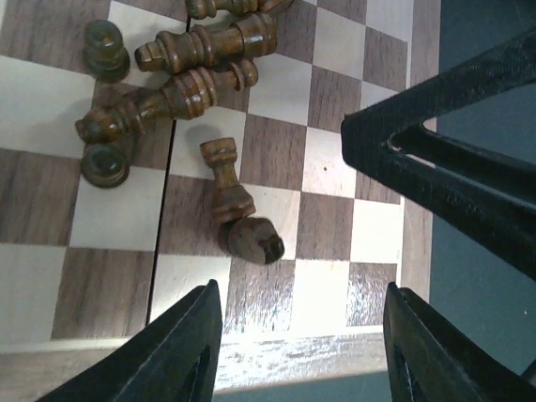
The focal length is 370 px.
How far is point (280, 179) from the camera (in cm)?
16.4
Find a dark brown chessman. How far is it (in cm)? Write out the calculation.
Location: (251, 38)
Opposite edges: (135, 59), (276, 31)
Size in pixels = √((276 - 135)² + (59 - 31)²) = 144 px
Physical size ≈ 5.5 cm
Depth = focal length · physical size / size in pixels = 370 · 5.5 / 144 = 14.1 cm
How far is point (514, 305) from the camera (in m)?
0.272
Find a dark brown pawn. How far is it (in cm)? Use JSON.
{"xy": [105, 54], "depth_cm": 11.5}
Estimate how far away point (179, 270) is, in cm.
14.1
